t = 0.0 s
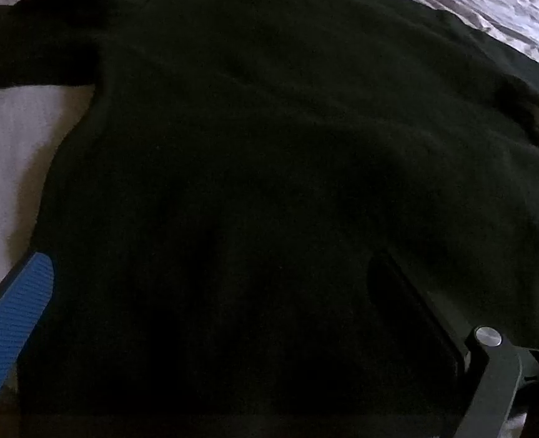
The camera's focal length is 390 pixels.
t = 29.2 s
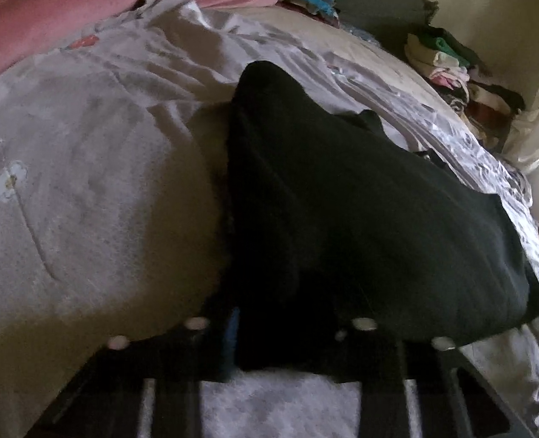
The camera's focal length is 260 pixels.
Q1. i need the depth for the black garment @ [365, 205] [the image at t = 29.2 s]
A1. The scene depth at the black garment @ [365, 205] is 16.1 cm.

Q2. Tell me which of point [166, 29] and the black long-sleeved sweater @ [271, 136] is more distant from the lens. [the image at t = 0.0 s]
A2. Between point [166, 29] and the black long-sleeved sweater @ [271, 136], the more distant from the lens is point [166, 29].

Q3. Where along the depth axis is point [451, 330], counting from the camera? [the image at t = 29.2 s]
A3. The range from the camera to point [451, 330] is 13.3 cm.

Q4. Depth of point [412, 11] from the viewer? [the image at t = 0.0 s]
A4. Point [412, 11] is at a depth of 37.4 cm.

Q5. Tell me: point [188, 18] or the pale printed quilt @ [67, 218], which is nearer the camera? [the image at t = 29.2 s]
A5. Depth-wise, of point [188, 18] and the pale printed quilt @ [67, 218], the nearer is the pale printed quilt @ [67, 218].

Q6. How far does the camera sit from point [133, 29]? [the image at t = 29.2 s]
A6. Point [133, 29] is at a depth of 30.6 cm.

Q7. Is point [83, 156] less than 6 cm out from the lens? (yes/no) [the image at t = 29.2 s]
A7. No.

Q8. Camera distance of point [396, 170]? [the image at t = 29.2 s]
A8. Point [396, 170] is at a depth of 20.5 cm.

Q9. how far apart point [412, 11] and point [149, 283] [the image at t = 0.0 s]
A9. In the real scene, point [412, 11] and point [149, 283] are separated by 39.6 cm, point to point.

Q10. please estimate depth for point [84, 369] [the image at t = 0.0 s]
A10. The distance between the lens and point [84, 369] is 16.1 cm.

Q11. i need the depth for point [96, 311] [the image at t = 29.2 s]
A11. The camera is separated from point [96, 311] by 9.3 cm.

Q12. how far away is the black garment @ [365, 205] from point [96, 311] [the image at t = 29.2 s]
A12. Straight-line distance, point [96, 311] to the black garment @ [365, 205]: 16.3 cm.

